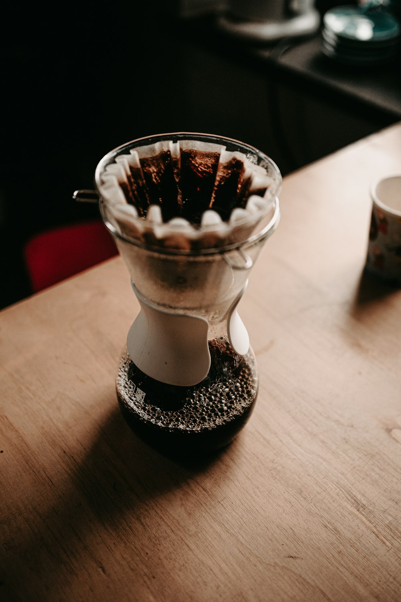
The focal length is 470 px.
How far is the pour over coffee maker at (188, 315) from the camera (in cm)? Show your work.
Edge pixels: (186, 134), (186, 456)
Actual size ~ 29.7 cm
Apparent size = 456 - 134 = 322 px
Depth = focal length * actual size / apparent size = 470 * 29.7 / 322 = 43.4 cm
